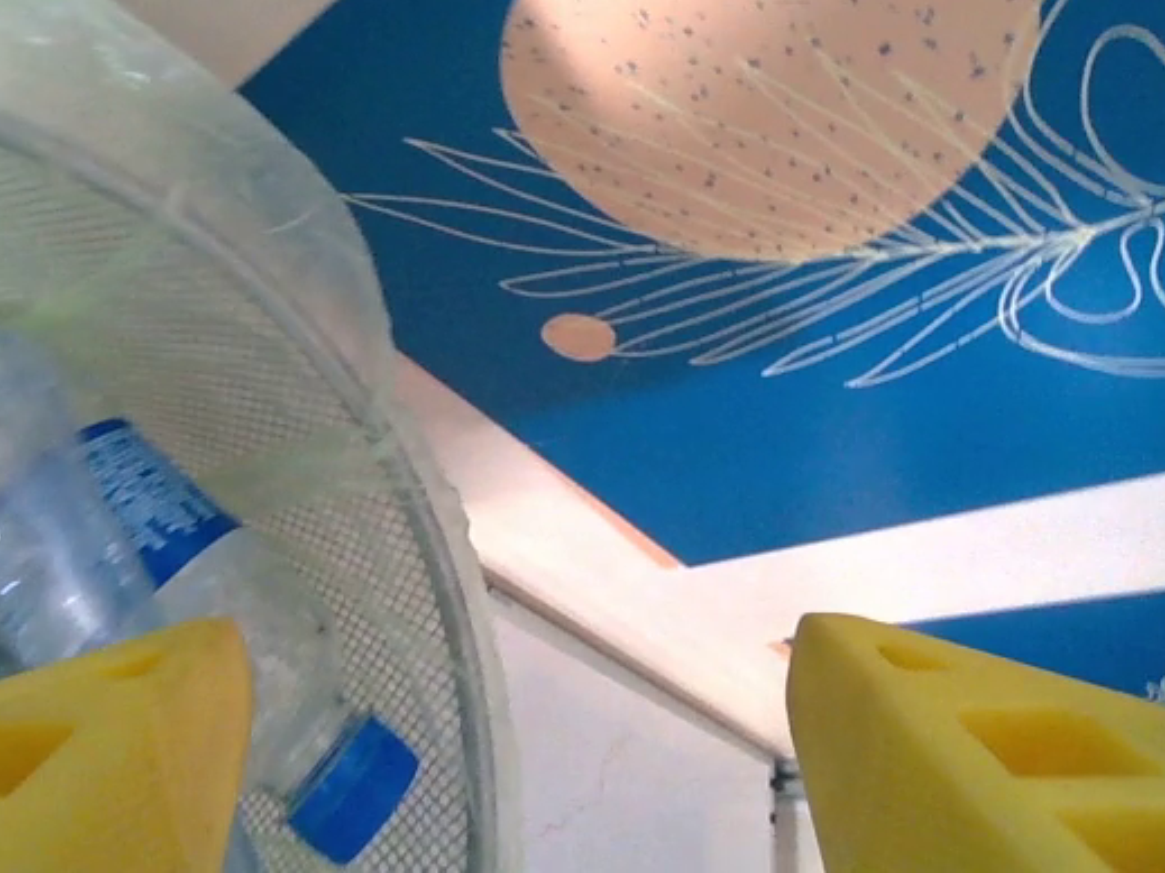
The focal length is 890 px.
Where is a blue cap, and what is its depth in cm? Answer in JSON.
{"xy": [360, 784], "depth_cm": 20.1}
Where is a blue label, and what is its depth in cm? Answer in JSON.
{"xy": [171, 519], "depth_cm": 19.4}
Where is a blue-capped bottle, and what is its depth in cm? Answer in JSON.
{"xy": [326, 755], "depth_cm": 20.2}
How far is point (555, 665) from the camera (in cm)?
65.1
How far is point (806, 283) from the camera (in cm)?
36.9
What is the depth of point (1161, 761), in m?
0.062
